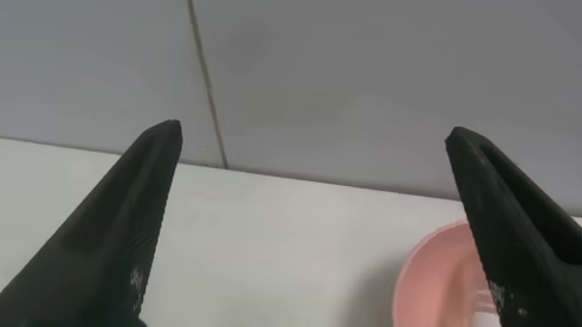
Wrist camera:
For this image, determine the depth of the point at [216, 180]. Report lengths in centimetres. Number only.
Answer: 38.0
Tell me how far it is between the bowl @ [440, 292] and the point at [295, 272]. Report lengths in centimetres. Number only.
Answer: 11.2
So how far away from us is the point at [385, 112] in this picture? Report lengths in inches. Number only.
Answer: 11.9
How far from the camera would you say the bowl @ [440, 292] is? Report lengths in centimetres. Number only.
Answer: 28.9
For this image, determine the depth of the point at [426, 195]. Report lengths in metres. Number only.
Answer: 0.376
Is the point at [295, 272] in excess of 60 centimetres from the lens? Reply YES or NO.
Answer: NO
